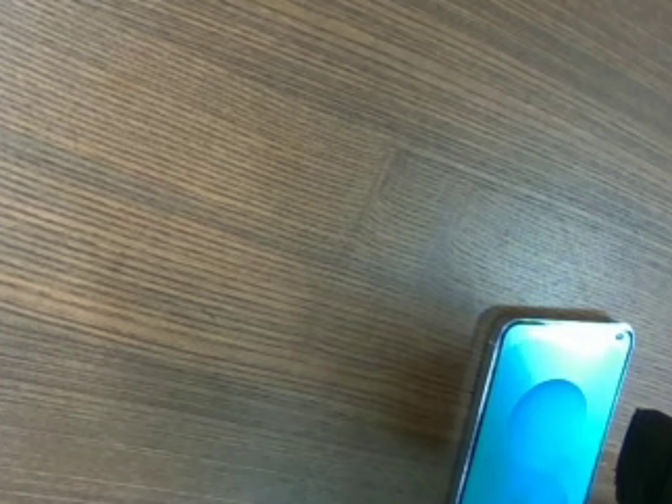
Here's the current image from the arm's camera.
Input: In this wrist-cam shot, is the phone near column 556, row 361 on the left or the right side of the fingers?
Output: Right.
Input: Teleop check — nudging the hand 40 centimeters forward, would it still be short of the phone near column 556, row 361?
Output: No.
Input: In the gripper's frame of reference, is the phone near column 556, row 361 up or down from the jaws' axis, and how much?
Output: Down by 11.5 centimeters.
